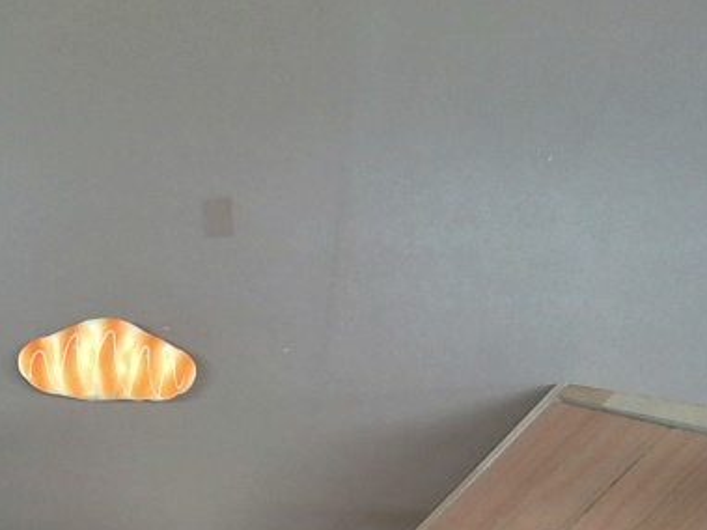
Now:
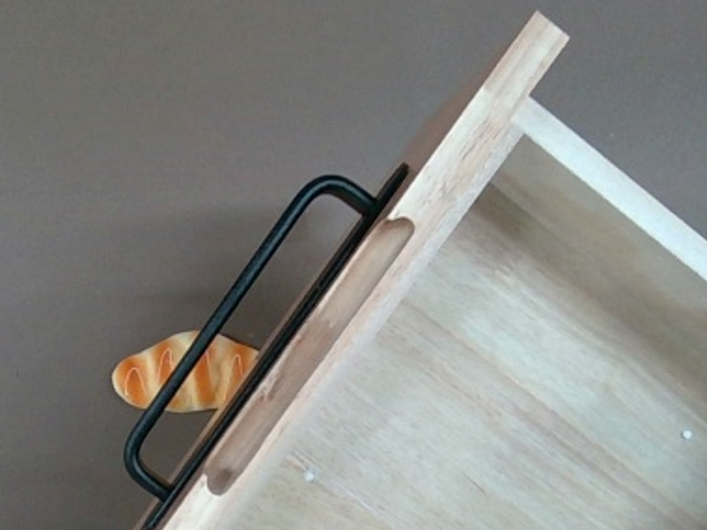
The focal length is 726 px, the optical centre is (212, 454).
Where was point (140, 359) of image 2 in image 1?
[47, 340]
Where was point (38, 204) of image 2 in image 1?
out of view
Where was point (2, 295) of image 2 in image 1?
out of view
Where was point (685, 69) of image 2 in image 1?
[622, 100]
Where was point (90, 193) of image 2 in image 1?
[9, 167]
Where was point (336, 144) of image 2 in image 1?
[265, 141]
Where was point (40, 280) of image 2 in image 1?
out of view
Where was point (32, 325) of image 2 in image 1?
out of view
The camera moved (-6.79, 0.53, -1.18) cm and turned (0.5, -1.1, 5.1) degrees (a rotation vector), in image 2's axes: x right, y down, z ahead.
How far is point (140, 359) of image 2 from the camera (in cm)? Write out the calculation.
Match in image 1: (47, 340)
Lens distortion: small
With the camera's turn undone = (47, 340) rotated by (-0.5, 1.1, -5.1) degrees = (53, 361)
Disparity in x = 53 - 140 = -87 px
Pixels from centre = 53 - 212 = -159 px
Depth = (focal length * move right - pixels from centre * move ahead) / disparity = (726 * (-6.79) - (-159) * (-1.18)) / (-87) = (-4929.54 - 187.62) / (-87) = -5117.16 / (-87) = 58.8 cm
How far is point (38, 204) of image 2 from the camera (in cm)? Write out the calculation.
Match in image 1: out of view, so can't triangulate
Depth: about 57.1 cm
